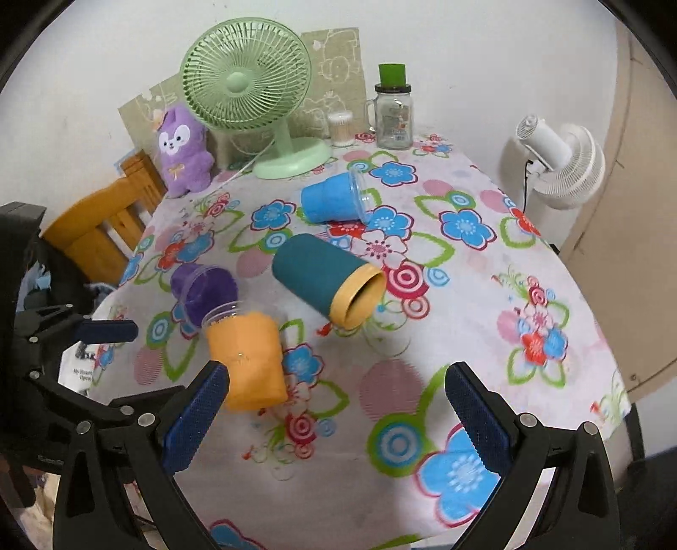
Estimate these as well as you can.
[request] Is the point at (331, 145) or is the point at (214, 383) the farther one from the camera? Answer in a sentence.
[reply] It's the point at (331, 145).
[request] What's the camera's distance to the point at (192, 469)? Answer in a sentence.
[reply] Its depth is about 18.2 cm.
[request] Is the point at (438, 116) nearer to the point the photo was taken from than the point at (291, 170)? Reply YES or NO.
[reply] NO
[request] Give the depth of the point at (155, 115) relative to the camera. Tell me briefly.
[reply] Looks like 41.1 cm.
